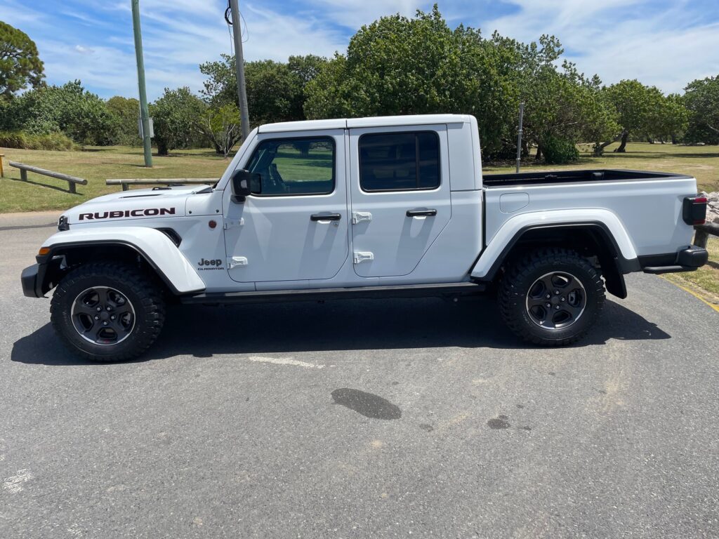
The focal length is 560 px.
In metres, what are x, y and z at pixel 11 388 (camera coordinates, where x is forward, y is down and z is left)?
(4.34, 0.91, 2.67)

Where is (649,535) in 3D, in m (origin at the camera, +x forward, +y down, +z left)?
(2.67, 1.26, -1.37)

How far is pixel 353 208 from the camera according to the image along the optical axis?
4.71 m

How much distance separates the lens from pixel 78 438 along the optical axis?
11.8 feet

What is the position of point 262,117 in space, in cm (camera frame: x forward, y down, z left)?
(5291, -1425, 912)

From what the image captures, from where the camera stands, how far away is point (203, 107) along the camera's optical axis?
1751 inches

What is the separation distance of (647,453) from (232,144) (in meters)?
43.6

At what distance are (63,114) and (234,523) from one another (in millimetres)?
50270

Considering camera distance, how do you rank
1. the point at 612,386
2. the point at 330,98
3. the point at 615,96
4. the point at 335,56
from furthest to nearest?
the point at 615,96 → the point at 335,56 → the point at 330,98 → the point at 612,386

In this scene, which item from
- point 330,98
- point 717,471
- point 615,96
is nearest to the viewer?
point 717,471

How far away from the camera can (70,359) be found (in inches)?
195

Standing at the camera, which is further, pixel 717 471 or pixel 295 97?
pixel 295 97

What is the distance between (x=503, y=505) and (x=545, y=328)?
2.34 m

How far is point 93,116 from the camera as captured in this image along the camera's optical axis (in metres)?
46.3

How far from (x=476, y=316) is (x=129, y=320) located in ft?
11.2

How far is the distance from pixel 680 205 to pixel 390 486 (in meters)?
3.54

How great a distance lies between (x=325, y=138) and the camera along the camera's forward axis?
15.5ft

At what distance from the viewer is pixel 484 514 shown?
112 inches

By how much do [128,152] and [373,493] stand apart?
1674 inches

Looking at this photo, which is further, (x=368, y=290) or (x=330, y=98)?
(x=330, y=98)

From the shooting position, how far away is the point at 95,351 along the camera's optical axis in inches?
188

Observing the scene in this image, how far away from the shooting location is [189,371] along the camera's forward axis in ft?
15.3

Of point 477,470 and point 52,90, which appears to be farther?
point 52,90
